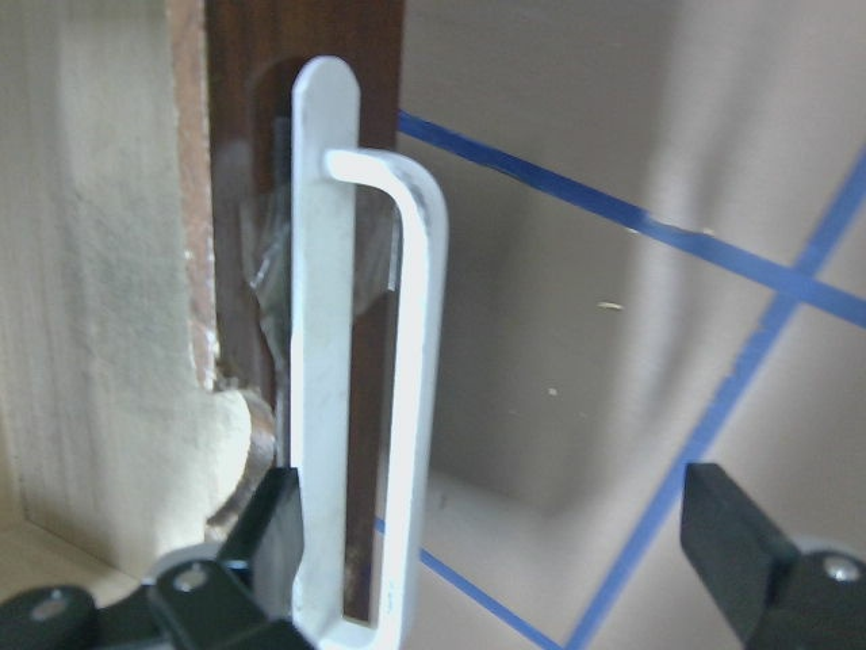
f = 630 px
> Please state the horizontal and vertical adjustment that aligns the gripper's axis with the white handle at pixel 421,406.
17 mm left; 15 mm up.
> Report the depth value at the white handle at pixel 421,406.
166 mm.
